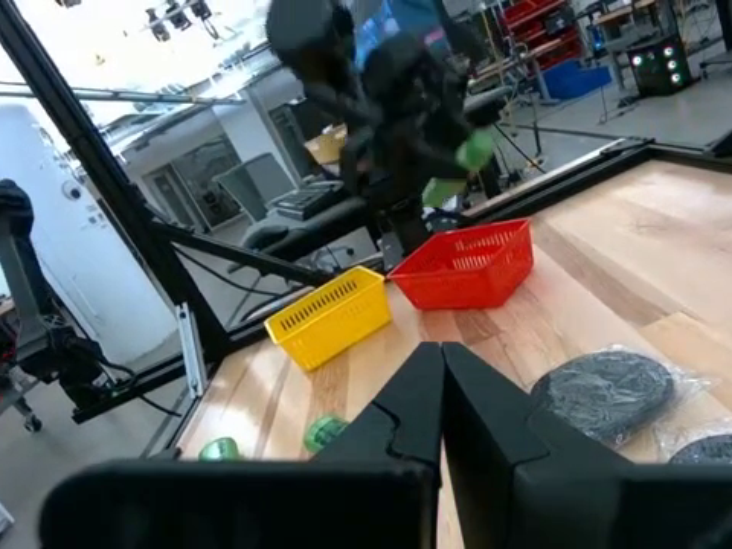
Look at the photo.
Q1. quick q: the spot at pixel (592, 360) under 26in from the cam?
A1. yes

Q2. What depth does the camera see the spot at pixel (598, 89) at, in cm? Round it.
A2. 436cm

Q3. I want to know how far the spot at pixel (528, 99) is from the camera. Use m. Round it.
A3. 4.62m

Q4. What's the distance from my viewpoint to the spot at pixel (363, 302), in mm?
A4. 603mm

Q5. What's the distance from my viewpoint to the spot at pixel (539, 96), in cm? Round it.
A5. 457cm

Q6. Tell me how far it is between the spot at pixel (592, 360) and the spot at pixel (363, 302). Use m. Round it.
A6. 0.29m

